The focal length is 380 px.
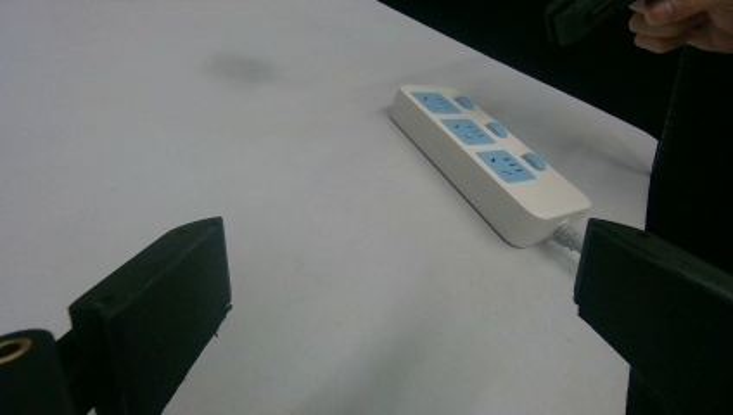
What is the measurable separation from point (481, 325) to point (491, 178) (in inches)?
3.93

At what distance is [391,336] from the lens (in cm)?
17.4

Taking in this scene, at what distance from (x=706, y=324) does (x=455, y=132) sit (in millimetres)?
232

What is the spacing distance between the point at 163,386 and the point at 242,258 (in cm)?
11.9

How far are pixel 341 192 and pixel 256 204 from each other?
54 millimetres

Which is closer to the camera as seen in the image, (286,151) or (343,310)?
(343,310)

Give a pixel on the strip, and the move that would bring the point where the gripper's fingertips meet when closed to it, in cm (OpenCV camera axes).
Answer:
(490, 156), offset (7.8, -4.4, 15.4)

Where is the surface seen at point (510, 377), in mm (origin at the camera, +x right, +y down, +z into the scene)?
(67, 80, 175)

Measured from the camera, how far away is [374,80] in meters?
0.38

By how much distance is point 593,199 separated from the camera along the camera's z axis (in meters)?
0.33

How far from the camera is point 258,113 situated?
28.0 centimetres

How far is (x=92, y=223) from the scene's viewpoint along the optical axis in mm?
174

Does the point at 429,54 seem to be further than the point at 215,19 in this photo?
Yes

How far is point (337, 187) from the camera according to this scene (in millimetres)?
242

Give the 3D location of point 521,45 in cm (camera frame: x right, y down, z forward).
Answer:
(27.0, -28.3, 65.2)

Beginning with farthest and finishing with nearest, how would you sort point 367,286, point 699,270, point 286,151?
point 286,151
point 367,286
point 699,270

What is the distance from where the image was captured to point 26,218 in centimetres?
16.7

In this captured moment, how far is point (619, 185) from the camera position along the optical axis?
14.22 inches
